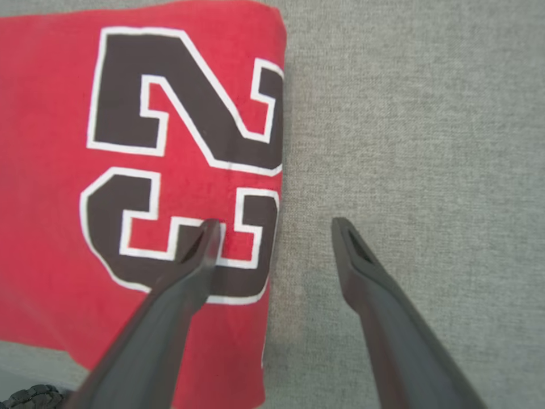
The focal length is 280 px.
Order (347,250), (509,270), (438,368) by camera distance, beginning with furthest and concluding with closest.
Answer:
(509,270) > (347,250) > (438,368)

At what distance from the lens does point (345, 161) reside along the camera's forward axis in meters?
0.126

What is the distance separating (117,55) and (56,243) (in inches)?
3.00

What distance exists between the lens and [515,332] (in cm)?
11.4

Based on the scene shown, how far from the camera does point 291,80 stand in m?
0.133

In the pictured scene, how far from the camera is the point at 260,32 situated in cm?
9.9

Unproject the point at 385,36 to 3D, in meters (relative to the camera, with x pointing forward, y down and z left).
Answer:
(0.130, -0.078, -0.053)

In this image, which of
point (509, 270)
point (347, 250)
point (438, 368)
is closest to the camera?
point (438, 368)

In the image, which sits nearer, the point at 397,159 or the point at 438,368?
the point at 438,368

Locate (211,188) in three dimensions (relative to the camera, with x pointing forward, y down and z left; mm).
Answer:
(101, -6, 22)

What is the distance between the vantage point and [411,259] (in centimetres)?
12.0

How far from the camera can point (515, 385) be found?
0.114 m

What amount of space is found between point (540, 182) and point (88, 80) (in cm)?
18.2

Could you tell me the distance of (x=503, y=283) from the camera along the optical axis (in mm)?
115

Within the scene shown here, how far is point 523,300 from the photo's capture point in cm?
11.4

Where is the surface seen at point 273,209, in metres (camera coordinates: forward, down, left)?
(0.109, 0.002, -0.001)

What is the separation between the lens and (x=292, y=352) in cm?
12.9

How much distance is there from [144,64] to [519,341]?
182mm

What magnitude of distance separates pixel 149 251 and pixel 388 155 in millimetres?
106

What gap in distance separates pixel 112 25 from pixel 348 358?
0.164 m

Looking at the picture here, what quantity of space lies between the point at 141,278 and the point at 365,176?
10.1cm

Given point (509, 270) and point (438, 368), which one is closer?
point (438, 368)

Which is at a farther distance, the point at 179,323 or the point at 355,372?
the point at 355,372
